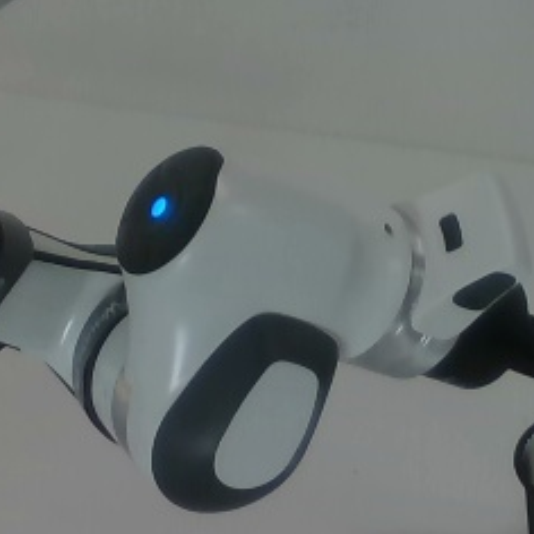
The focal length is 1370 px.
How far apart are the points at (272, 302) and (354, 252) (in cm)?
5.0
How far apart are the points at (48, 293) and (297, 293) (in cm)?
14.6
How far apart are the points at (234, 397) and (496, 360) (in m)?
0.176
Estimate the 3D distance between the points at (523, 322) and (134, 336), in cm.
22.5
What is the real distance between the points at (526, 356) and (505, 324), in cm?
2.6
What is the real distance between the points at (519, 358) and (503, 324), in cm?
2.6
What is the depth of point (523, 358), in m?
0.769
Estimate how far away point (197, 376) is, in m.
0.654
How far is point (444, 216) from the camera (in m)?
0.718
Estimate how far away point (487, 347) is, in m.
0.752
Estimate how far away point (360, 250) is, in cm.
68.5
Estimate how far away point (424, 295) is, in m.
0.703
